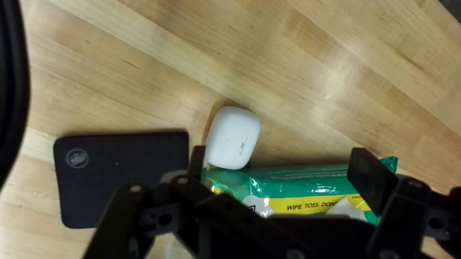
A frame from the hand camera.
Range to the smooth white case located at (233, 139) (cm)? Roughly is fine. The smooth white case located at (233, 139) sits 25 cm from the camera.
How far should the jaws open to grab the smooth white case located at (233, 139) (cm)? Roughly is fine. Edge to edge, the smooth white case located at (233, 139) spans 5 cm.
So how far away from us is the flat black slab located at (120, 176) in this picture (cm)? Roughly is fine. The flat black slab located at (120, 176) lies at roughly 25 cm from the camera.
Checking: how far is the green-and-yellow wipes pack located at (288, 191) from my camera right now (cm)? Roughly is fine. The distance between the lens and the green-and-yellow wipes pack located at (288, 191) is 26 cm.
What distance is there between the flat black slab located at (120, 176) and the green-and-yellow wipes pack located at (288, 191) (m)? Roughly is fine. The actual distance between the flat black slab located at (120, 176) and the green-and-yellow wipes pack located at (288, 191) is close to 0.16 m.
